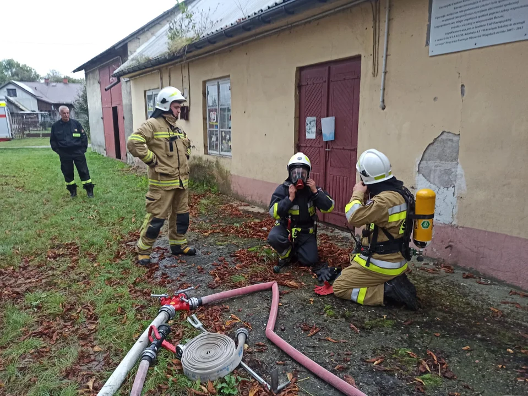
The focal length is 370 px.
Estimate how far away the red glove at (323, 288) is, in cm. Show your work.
Endpoints: (313, 289), (332, 289)
Actual size ≈ 20.5 cm
Size in pixels = 332 - 313 = 19 px
Distance = focal length · actual size / size in pixels = 370 · 20.5 / 19 = 399.2 cm
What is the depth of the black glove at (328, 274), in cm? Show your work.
Endpoints: (316, 277), (341, 269)
Actual size ≈ 29.4 cm
Size in pixels = √((341 - 316)² + (277 - 269)²) = 26 px
Distance = focal length · actual size / size in pixels = 370 · 29.4 / 26 = 418.4 cm
